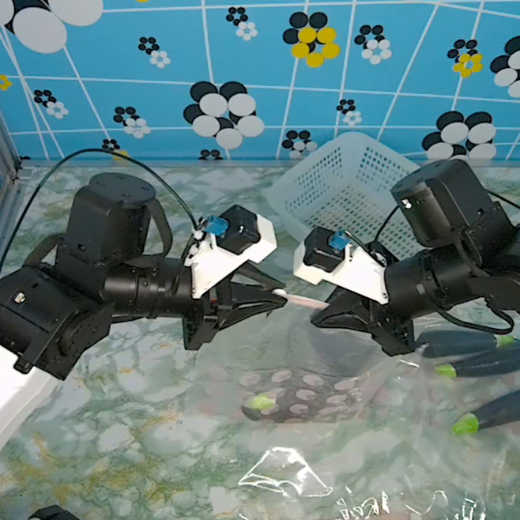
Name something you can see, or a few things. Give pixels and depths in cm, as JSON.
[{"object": "dark purple eggplant", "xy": [501, 363], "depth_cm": 91.4}]
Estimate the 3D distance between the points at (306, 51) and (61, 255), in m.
0.727
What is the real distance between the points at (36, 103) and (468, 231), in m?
0.942
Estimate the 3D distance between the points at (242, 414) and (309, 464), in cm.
12.7
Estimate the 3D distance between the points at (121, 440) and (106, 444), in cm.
2.3
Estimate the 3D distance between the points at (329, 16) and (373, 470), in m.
0.739
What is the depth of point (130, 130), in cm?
121.4
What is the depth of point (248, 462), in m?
0.848
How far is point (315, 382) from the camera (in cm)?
72.2
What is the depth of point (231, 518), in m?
0.804
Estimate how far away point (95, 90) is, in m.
1.143
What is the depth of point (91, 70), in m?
1.108
